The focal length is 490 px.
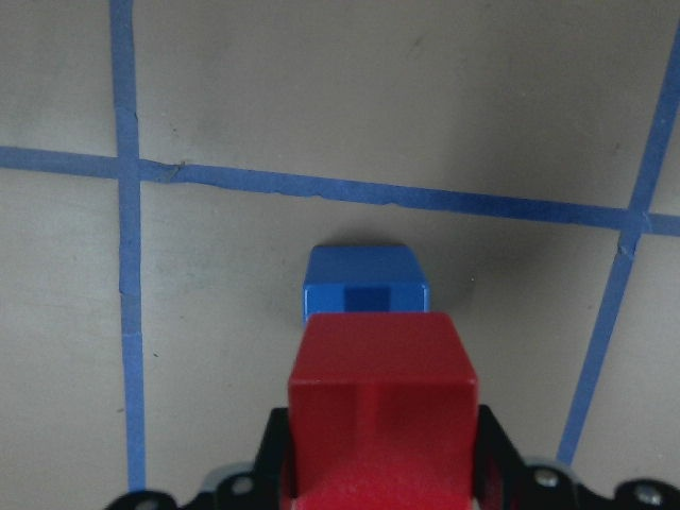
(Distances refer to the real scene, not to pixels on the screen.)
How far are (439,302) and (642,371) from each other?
116mm

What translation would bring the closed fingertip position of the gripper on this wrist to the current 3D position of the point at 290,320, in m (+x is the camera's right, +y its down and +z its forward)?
(-0.038, -0.026, 0.086)

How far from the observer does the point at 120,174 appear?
22.4 centimetres

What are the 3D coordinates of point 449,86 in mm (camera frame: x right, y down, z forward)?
(47, -73, 212)

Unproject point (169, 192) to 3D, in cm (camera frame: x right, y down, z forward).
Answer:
(-7.9, -2.9, 22.7)

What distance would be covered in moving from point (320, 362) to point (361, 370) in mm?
12

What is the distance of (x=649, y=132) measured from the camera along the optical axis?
21.9 cm

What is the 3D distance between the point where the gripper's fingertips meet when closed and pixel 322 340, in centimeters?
4.0

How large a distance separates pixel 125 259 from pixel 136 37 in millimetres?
100

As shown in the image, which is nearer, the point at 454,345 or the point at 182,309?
the point at 454,345

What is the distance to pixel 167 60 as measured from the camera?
0.209 m

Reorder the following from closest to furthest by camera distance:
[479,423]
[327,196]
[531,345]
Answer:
[479,423]
[327,196]
[531,345]

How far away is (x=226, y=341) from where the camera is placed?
0.250m

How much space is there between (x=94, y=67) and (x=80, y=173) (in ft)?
0.155

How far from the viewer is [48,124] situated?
21.7cm

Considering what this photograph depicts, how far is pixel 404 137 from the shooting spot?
0.219 metres

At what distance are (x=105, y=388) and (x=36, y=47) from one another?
166 millimetres

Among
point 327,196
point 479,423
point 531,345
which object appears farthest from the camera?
point 531,345

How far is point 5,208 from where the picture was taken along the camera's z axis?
229 mm

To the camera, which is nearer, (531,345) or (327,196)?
(327,196)

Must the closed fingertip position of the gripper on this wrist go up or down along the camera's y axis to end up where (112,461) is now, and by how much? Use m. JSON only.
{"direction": "down", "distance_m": 0.056}

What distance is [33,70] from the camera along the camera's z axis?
0.689ft

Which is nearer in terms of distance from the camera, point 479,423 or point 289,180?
point 479,423

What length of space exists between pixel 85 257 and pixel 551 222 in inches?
8.75

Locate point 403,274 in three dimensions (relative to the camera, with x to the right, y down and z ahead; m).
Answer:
(0.025, 0.007, 0.199)

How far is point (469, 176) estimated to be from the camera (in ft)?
0.737

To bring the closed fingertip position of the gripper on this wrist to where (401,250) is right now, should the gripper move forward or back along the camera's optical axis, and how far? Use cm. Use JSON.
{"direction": "forward", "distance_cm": 6.9}
